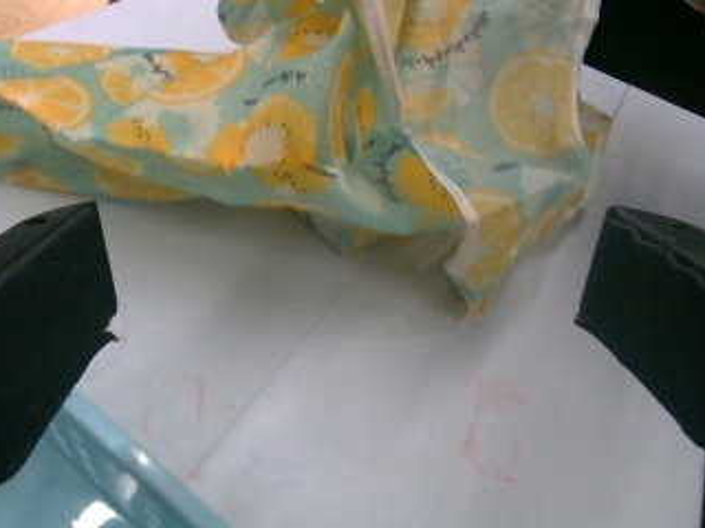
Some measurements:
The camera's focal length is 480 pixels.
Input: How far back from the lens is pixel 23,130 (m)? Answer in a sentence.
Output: The photo places pixel 23,130 at a depth of 0.220m.
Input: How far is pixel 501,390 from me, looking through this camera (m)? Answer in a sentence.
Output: Pixel 501,390 has a depth from the camera of 0.254m.
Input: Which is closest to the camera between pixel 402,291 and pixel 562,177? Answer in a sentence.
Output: Between pixel 402,291 and pixel 562,177, the one more in the foreground is pixel 562,177.
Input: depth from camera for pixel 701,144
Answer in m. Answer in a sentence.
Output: The photo places pixel 701,144 at a depth of 0.452m.
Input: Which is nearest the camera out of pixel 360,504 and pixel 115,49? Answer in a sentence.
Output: Comparing how far pixel 360,504 and pixel 115,49 are from the camera, the nearer is pixel 360,504.
